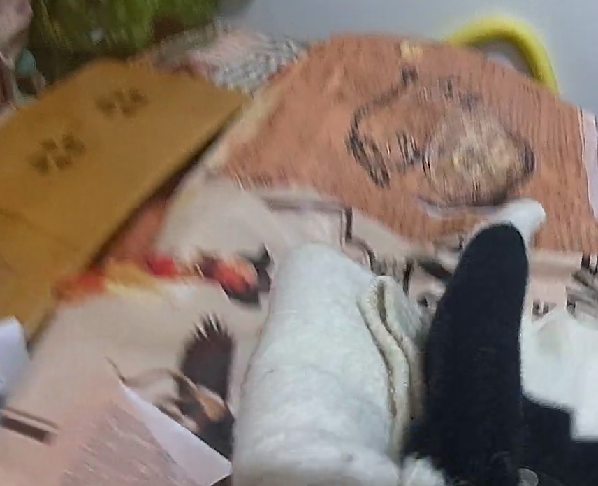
Say the depth of the spot at pixel x=172, y=376. -> Around 21.7 cm
Please tell me the depth of the spot at pixel x=165, y=30 as seen from the camera. -> Around 89.2 cm
Measure the spot at pixel x=217, y=79 to the spot at pixel x=165, y=30, straight line. -> Around 36.8 cm
Report the depth value at the spot at pixel x=217, y=79. -> Around 67.3 cm
Give me the depth of the spot at pixel x=44, y=380. -> Around 20.7 cm
From the camera's point of view, is the spot at pixel x=467, y=29 or the spot at pixel x=264, y=294 farther away? -> The spot at pixel x=467, y=29
I'd like the distance from the camera to the spot at pixel x=589, y=89. -> Around 106.8 cm
